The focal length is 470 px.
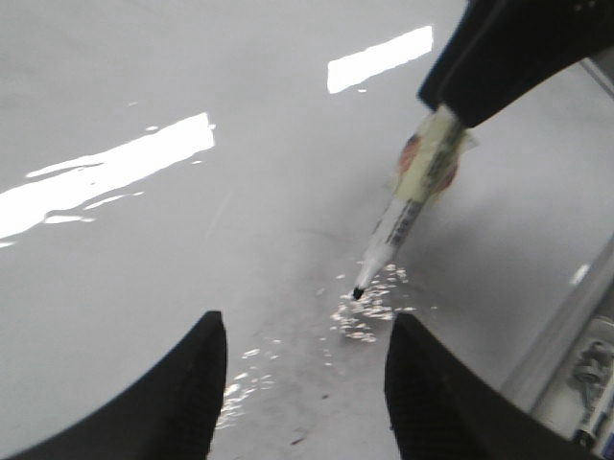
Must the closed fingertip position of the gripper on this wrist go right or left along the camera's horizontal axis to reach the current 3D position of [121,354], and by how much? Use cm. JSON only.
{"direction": "left", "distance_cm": 7.6}

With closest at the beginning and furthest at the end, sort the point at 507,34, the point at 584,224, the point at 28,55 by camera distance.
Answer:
the point at 507,34
the point at 28,55
the point at 584,224

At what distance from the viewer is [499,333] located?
0.301 meters

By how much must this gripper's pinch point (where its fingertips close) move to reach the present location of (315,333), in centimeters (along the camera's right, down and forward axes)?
(0.4, 2.8, 12.2)

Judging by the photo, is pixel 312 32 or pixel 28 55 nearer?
pixel 28 55

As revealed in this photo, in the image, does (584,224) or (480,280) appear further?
(584,224)

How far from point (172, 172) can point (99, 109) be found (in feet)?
0.161

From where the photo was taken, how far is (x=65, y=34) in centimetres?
25.8

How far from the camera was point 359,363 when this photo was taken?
0.792 feet

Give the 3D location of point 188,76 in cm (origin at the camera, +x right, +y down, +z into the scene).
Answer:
(-7.0, -7.9, 27.8)

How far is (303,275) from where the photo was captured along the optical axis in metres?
0.252

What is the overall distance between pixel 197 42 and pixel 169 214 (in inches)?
4.83

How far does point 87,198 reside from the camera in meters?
0.218

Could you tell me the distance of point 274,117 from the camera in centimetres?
29.2

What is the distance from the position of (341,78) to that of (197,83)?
0.109 m

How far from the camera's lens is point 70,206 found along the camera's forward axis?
0.699ft

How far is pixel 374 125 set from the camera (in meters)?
0.332

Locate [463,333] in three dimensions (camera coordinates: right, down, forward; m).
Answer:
(0.094, 0.074, 0.286)

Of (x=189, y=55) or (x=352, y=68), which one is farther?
(x=352, y=68)

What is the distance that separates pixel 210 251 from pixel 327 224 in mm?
74

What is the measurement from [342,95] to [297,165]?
0.078 metres

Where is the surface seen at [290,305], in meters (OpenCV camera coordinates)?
(-0.009, 0.048, 0.240)

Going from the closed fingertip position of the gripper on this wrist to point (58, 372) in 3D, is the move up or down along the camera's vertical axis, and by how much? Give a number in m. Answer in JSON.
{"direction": "down", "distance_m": 0.029}

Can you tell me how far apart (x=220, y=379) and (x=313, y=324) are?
0.138 metres

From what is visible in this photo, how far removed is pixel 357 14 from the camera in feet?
1.251

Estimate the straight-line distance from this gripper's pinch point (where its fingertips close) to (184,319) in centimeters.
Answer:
11.0

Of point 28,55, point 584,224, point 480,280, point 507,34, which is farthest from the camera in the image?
point 584,224
